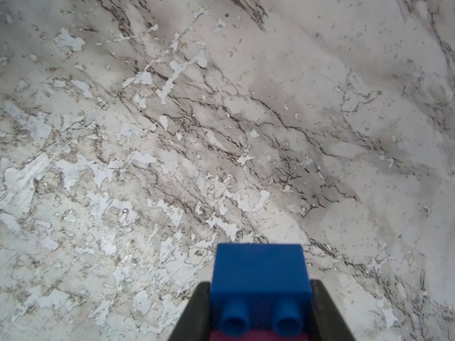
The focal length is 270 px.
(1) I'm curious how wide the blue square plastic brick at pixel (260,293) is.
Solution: 1.2 inches
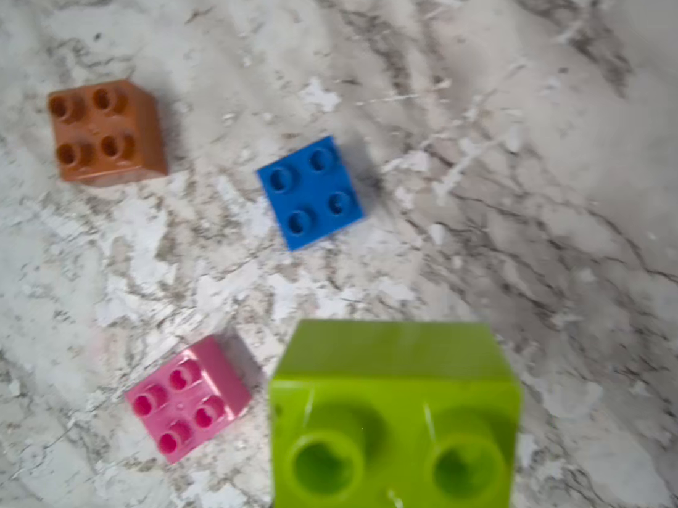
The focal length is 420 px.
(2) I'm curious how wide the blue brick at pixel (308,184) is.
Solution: 1.2 inches
